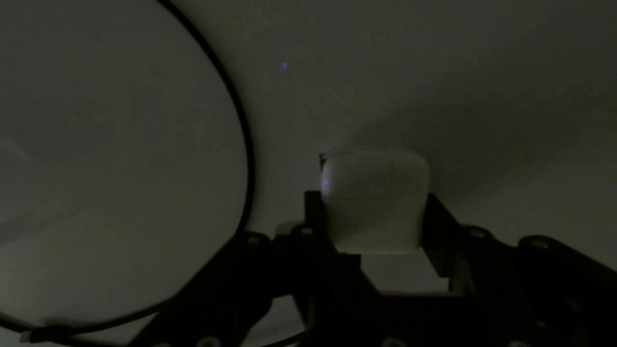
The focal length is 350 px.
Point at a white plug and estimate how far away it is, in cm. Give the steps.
Location: (376, 193)
Endpoints: (371, 254), (376, 148)
Size in pixels = sqrt((376 - 371)^2 + (254 - 148)^2) = 106 px
Physical size: about 4.6 cm
Depth = focal length * physical size / size in pixels = 350 * 4.6 / 106 = 15.2 cm
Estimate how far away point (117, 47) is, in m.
0.169
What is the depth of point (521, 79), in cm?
17.0
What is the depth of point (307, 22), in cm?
16.4
